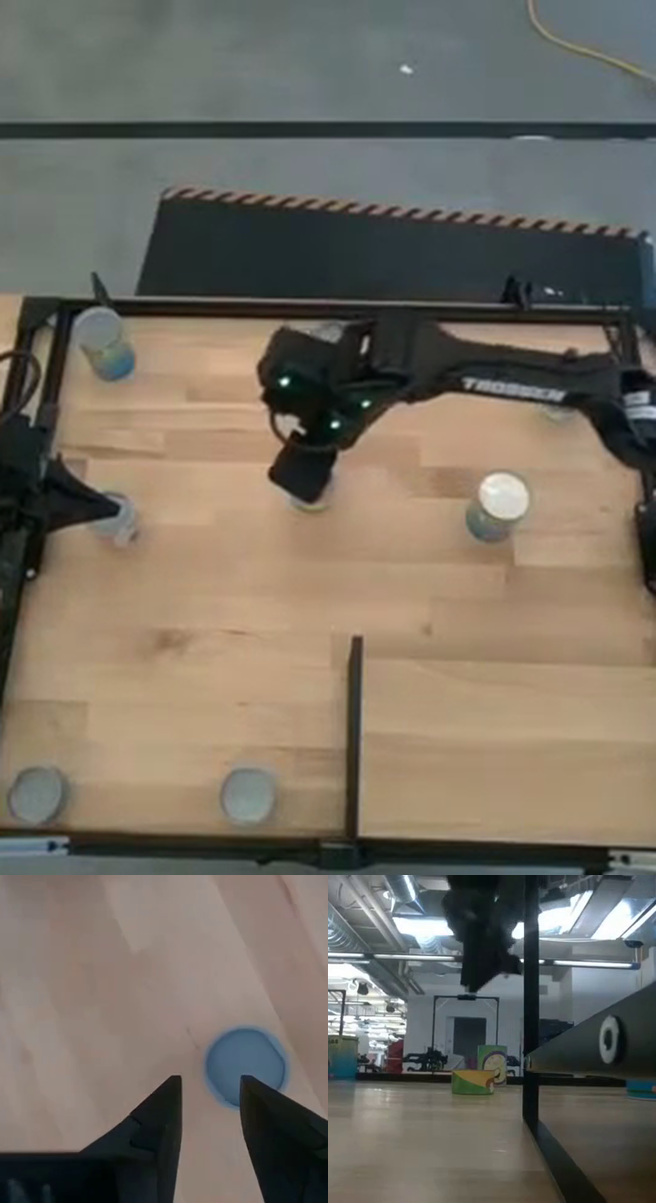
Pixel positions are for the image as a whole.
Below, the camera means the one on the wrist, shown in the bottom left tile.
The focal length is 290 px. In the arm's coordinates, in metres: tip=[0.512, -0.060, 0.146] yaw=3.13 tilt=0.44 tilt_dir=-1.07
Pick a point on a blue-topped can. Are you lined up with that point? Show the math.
Blue-topped can: at (246, 1064)
Going straight down, the gripper lands at: (231, 1063)
Offset right in the picture ~ 0.012 m
Offset up in the picture ~ -0.001 m
Picture right, in the arm's axes = (cos(yaw), sin(yaw)) = (cos(3.13), sin(3.13)) = (-1.000, 0.012)
Picture up, in the arm's axes = (-sin(yaw), cos(yaw)) = (-0.012, -1.000)
Move = offset right * picture right + offset up * picture up = 0.012 * (-1.000, 0.012) + (-0.001) * (-0.012, -1.000) = (-0.012, 0.001) m
Goal = tip + move = (0.512, -0.060) + (-0.012, 0.001) = (0.500, -0.059) m
Length of the move = sqrt((-0.012)**2 + 0.001**2) = 0.012 m
Lined up (within 0.02 m)? 0.012 < 0.02, so yes
